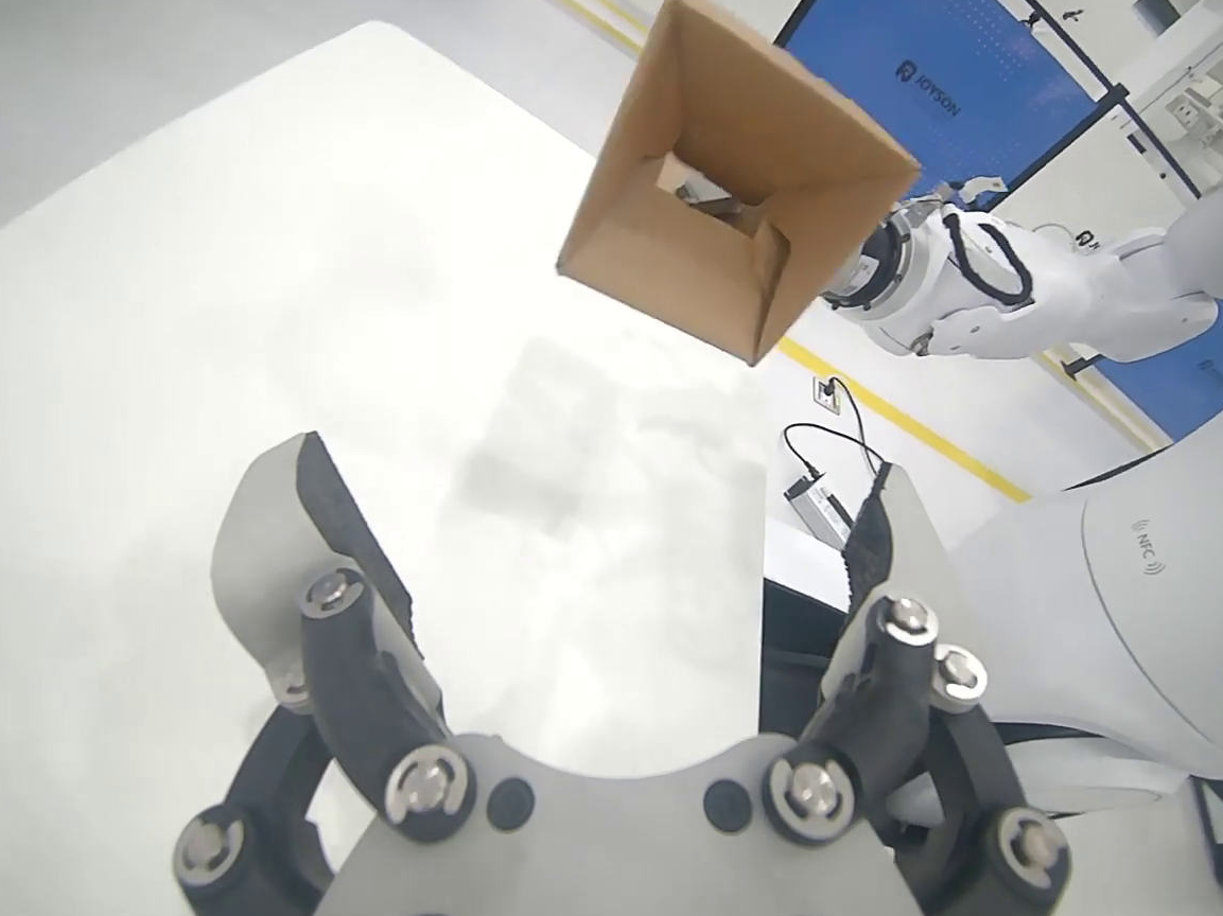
- the cardboard aperture needed: 8.1 centimeters
